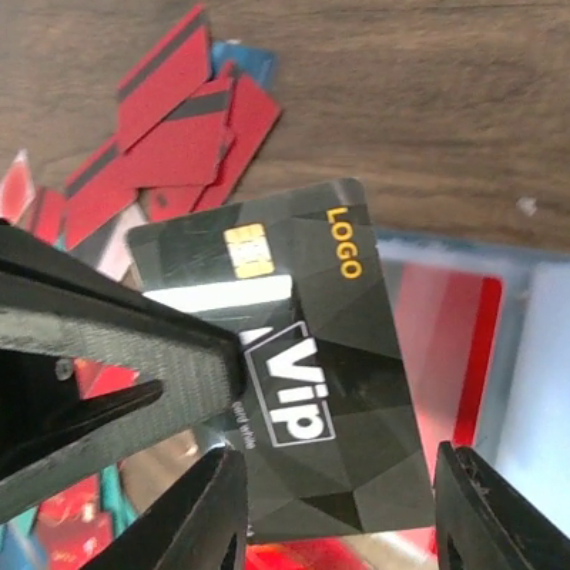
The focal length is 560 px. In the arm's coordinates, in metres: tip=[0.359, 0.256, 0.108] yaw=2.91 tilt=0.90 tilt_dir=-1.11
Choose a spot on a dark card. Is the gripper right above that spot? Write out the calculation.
Dark card: at (281, 268)
Spot straight below the gripper: (506, 449)
Gap right in the picture ≈ -0.019 m
Gap up in the picture ≈ 0.041 m
Picture right, in the arm's axes = (cos(yaw), sin(yaw)) = (cos(2.91), sin(2.91)) = (-0.973, 0.230)
Picture up, in the arm's axes = (-sin(yaw), cos(yaw)) = (-0.230, -0.973)
Move = gap right × picture right + gap up × picture up = -0.019 × (-0.973, 0.230) + 0.041 × (-0.230, -0.973) = (0.009, -0.044) m
New position = tip + move = (0.359, 0.256) + (0.009, -0.044) = (0.368, 0.212) m
Length of the move = √(0.009² + (-0.044)²) = 0.045 m
Lined up (within 0.02 m)? 0.045 ≥ 0.02, so no
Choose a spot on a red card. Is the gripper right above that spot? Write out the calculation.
Red card: at (167, 76)
Spot straight below the gripper: (506, 449)
Gap right in the picture ≈ -0.190 m
Gap up in the picture ≈ 0.191 m
Picture right, in the arm's axes = (cos(yaw), sin(yaw)) = (cos(2.91), sin(2.91)) = (-0.973, 0.230)
Picture up, in the arm's axes = (-sin(yaw), cos(yaw)) = (-0.230, -0.973)
Move = gap right × picture right + gap up × picture up = -0.190 × (-0.973, 0.230) + 0.191 × (-0.230, -0.973) = (0.141, -0.230) m
New position = tip + move = (0.359, 0.256) + (0.141, -0.230) = (0.500, 0.026) m
Length of the move = √(0.141² + (-0.230)²) = 0.270 m
Lined up (within 0.02 m)? 0.270 ≥ 0.02, so no
